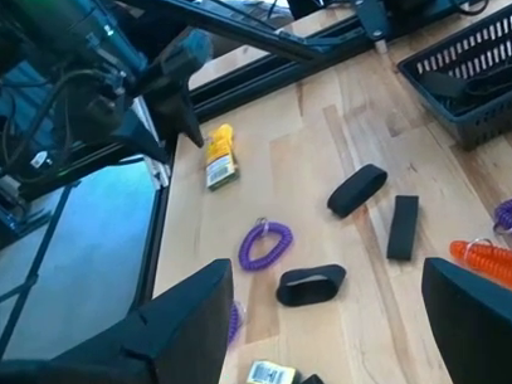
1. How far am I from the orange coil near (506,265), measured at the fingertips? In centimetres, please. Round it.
22cm
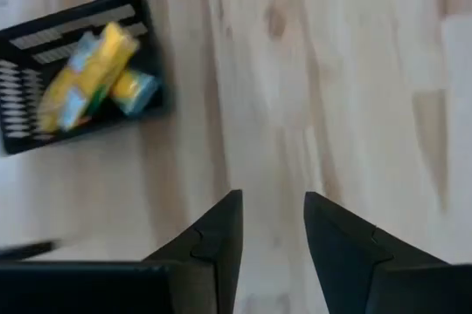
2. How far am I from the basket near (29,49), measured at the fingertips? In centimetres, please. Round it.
30cm
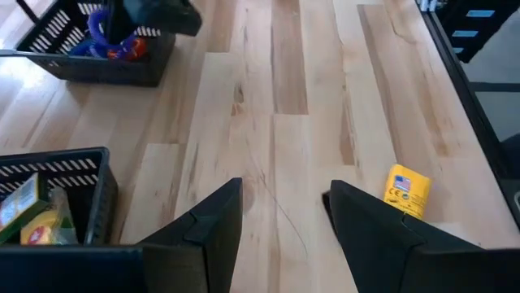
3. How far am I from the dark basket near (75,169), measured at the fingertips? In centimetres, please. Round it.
22cm
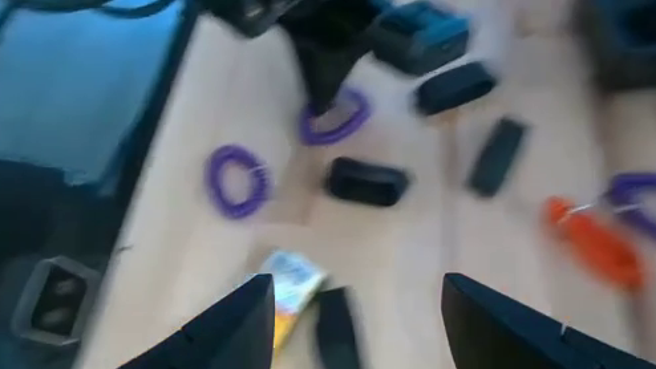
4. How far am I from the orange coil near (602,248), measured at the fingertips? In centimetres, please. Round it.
20cm
